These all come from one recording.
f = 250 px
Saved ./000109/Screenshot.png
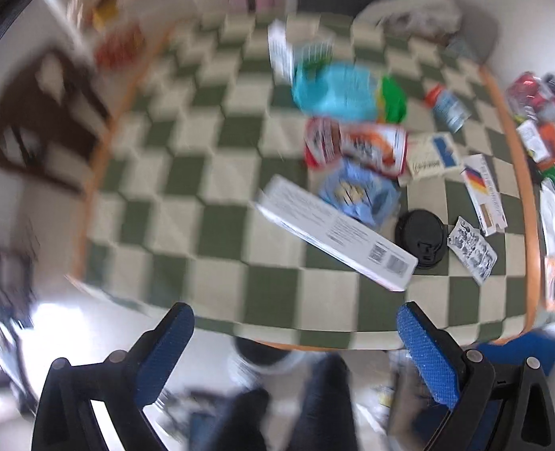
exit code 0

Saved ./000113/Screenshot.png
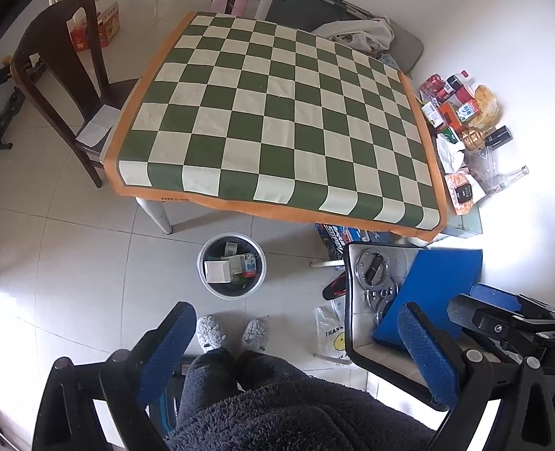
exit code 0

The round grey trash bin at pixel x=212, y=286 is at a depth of 0.817 m.
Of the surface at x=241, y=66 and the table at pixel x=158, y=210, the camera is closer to the surface at x=241, y=66.
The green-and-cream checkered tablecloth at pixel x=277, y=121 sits 0.512 m from the camera.
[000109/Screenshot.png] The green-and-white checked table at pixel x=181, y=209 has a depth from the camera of 0.311 m.
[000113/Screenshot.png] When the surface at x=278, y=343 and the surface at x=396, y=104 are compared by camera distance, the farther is the surface at x=278, y=343.
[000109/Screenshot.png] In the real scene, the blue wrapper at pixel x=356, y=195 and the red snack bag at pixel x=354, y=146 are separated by 0.070 m, point to point.
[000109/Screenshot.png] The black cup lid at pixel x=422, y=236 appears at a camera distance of 0.276 m.
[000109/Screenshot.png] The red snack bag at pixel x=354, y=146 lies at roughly 0.307 m from the camera.
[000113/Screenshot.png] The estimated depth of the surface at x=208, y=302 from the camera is 1.033 m.
